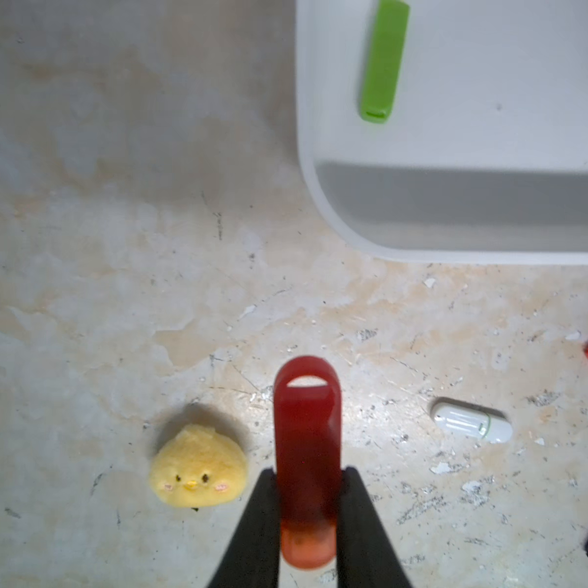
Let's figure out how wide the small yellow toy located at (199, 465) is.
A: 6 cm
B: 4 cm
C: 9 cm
A: 6 cm
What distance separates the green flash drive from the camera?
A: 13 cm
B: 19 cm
B: 19 cm
